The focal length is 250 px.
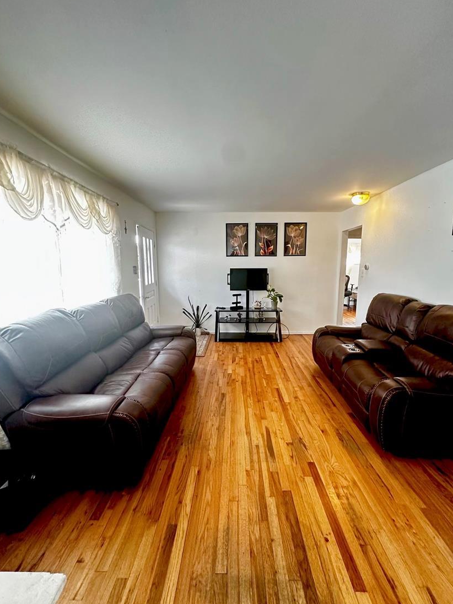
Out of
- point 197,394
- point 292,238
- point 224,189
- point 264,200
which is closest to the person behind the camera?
point 197,394

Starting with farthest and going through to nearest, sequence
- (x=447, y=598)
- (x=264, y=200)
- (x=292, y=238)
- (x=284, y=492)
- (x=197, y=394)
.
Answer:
(x=292, y=238), (x=264, y=200), (x=197, y=394), (x=284, y=492), (x=447, y=598)

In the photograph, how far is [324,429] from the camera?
2105 mm

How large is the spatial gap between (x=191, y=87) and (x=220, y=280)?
372 cm

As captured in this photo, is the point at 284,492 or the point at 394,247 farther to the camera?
the point at 394,247

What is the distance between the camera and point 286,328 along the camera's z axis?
16.9 feet

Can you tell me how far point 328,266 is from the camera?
4937 millimetres

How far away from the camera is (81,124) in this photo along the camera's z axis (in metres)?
1.78

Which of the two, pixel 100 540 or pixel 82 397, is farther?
pixel 82 397

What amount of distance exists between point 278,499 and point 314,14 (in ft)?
7.88

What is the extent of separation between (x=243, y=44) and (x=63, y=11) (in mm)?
727

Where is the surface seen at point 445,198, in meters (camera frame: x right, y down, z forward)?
(2.16, -1.02, 2.40)

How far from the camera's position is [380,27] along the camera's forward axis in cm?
104

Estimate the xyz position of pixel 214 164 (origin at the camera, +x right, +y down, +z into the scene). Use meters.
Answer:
(-0.12, -1.37, 2.48)

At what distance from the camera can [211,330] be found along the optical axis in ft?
17.1

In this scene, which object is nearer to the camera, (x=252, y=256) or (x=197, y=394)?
(x=197, y=394)

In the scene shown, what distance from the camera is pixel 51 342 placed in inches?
70.1

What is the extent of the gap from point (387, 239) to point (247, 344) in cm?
269

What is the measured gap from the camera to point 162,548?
1251 mm

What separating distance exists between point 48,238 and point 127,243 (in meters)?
1.49

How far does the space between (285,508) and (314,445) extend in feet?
1.97

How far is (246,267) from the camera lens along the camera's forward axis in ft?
16.3

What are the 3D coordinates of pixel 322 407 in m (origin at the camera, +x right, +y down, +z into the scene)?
(0.96, 1.05, 2.42)
